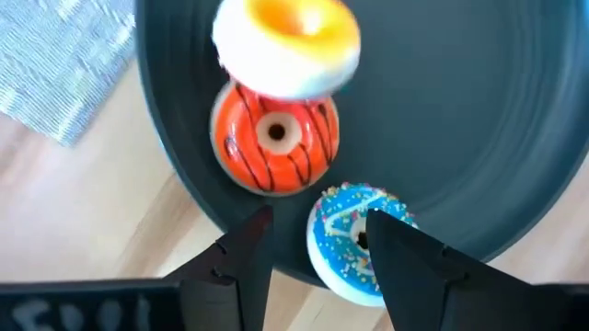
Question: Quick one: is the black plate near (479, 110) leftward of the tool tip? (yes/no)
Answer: no

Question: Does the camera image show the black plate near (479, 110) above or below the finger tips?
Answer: above

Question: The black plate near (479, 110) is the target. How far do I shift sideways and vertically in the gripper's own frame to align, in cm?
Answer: right by 9.8 centimeters / up by 2.8 centimeters

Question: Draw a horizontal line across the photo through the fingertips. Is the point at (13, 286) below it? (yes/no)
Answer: yes

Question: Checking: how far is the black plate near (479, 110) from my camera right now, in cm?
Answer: 17.6 centimeters

